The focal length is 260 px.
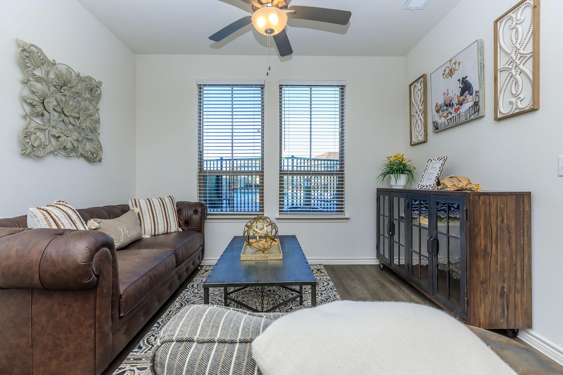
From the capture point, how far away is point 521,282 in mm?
1764

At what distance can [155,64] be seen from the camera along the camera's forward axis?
346 cm

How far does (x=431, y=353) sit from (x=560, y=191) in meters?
2.00

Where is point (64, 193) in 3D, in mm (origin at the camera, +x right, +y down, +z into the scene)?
(-1911, 55, 2299)

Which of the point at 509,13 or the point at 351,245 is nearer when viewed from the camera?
the point at 509,13

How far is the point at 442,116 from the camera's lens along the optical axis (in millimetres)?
2686

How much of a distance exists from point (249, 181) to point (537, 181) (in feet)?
9.13

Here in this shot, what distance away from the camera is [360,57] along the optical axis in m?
3.51

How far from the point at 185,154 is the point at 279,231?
1.62 metres

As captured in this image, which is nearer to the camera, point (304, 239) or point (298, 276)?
point (298, 276)

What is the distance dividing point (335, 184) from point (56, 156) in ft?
9.75

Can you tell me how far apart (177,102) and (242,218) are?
5.77 ft

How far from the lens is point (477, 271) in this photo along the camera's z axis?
1.76m

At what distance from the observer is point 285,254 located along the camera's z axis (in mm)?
2158

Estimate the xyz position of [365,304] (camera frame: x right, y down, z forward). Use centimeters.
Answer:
(13, 18, 40)

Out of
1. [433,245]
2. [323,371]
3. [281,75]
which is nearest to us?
[323,371]

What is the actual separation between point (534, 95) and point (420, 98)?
148 centimetres

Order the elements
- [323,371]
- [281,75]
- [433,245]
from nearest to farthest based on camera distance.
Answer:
[323,371] → [433,245] → [281,75]

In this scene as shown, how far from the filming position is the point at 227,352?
1.34 ft

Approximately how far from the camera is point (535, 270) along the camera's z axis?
5.69ft

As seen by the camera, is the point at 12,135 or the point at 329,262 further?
the point at 329,262

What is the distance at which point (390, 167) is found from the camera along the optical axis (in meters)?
3.09

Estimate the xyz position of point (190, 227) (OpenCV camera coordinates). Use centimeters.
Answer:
(-108, 48, 309)
